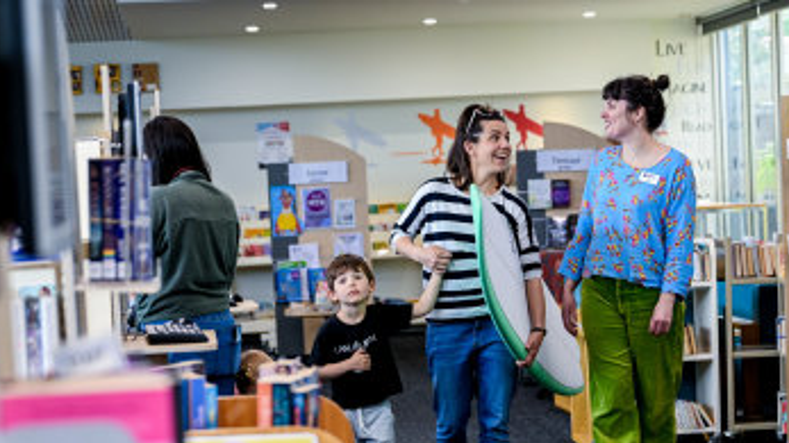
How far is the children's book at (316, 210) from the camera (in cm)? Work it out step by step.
Edge pixels: (316, 186), (316, 229)
Actual span ≈ 27.6 cm
Apparent span = 229 - 186 = 43 px
Focal length ≈ 1600 px
Depth = focal length * actual span / apparent span = 1600 * 27.6 / 43 = 1027.0 cm
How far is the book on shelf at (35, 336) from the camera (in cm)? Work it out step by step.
Edge pixels: (33, 286), (37, 377)
Actual span ≈ 18.2 cm
Apparent span = sqrt((37 - 33)^2 + (377 - 286)^2) = 91 px
Depth = focal length * actual span / apparent span = 1600 * 18.2 / 91 = 320.0 cm
